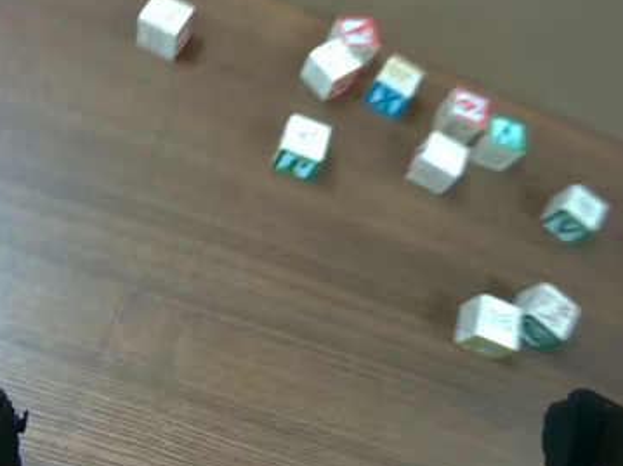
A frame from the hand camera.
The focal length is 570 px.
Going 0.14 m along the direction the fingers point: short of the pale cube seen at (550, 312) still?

yes

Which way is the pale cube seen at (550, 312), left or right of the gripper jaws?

right

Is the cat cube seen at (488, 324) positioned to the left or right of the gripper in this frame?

right

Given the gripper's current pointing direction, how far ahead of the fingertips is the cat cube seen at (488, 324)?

around 22.9 cm

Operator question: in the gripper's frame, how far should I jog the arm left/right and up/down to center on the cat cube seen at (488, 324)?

right 12.8 cm, down 15.0 cm

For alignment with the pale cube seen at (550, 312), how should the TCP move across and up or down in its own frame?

right 17.6 cm, down 15.2 cm

